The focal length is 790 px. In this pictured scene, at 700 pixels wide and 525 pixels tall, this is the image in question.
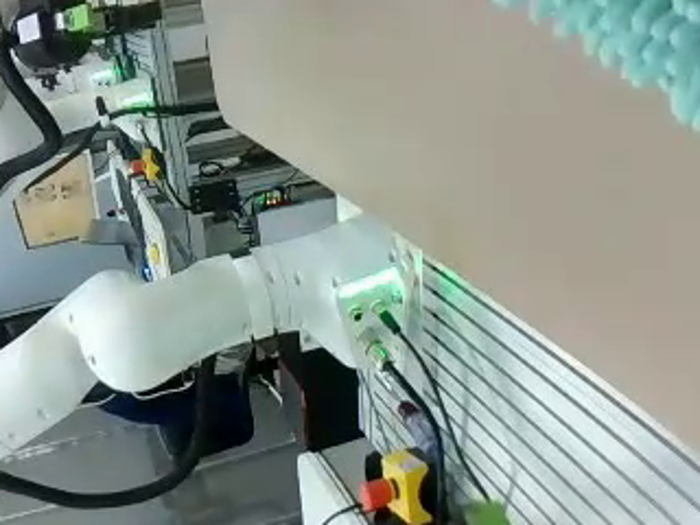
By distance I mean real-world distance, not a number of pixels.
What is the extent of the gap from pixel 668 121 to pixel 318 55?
409mm

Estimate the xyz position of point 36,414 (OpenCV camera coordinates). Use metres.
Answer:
(-0.360, 0.176, 0.848)

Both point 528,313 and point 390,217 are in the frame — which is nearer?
point 528,313

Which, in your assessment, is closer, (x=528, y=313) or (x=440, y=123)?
(x=528, y=313)

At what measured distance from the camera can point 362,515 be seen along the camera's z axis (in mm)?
1057

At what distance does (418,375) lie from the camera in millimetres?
942

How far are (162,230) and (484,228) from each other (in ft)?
6.775

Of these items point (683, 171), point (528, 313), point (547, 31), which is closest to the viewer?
point (683, 171)

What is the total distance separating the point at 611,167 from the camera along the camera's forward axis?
1.245 ft

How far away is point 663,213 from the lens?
0.353 m

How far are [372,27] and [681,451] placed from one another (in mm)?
394

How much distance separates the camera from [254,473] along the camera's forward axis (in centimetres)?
479.7

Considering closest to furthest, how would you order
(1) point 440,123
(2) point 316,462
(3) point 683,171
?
(3) point 683,171 → (1) point 440,123 → (2) point 316,462

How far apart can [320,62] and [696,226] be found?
0.423 m

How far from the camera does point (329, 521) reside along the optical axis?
1.107 meters

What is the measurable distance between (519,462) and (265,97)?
473mm

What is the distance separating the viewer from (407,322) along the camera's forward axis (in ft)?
3.066

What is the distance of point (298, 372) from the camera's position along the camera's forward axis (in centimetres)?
242.4

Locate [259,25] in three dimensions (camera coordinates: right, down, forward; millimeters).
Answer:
(-90, -252, 809)

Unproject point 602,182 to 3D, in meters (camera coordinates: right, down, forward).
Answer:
(0.130, -0.041, 0.389)

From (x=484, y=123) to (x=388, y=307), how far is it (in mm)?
481

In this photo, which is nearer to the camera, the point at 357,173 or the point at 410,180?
the point at 410,180

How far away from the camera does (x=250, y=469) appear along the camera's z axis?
4807mm
